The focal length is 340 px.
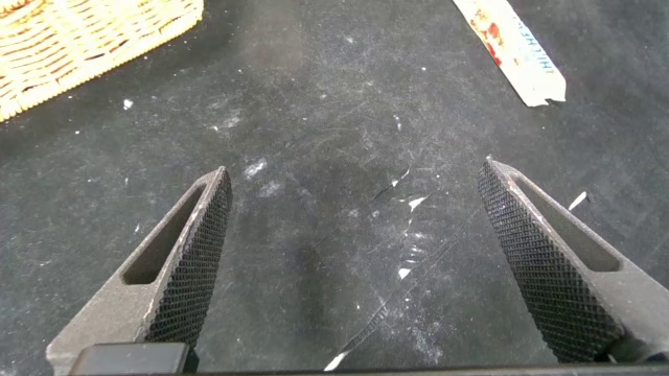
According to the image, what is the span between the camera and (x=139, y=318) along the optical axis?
0.07 metres

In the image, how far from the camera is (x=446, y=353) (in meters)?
0.20

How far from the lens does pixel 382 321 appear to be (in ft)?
0.64

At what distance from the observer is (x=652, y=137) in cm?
28.1

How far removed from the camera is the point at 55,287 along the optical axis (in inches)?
6.78

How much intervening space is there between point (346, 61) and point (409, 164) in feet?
0.30

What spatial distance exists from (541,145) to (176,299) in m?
0.28

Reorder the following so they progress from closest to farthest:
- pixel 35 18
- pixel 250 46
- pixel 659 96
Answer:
pixel 35 18 < pixel 250 46 < pixel 659 96

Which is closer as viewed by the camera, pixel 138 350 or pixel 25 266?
pixel 138 350

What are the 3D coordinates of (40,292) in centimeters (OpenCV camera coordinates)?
(-14.7, 5.4, 17.1)

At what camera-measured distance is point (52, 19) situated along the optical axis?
0.17 meters

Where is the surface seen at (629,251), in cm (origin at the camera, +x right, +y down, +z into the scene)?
(21.9, 4.7, 24.2)

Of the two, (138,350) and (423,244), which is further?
(423,244)

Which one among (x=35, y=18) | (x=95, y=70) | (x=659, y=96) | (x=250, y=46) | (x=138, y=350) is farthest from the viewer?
(x=659, y=96)

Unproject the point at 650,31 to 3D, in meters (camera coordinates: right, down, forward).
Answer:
(0.310, -0.149, 0.322)

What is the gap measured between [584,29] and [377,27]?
0.665 ft

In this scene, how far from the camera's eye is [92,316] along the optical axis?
0.230 feet

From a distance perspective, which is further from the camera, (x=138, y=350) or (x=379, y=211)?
(x=379, y=211)

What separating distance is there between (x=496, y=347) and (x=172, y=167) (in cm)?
22.3

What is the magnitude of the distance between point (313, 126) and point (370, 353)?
144 mm

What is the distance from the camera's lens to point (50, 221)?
18.1 cm

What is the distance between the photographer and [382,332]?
19.4cm
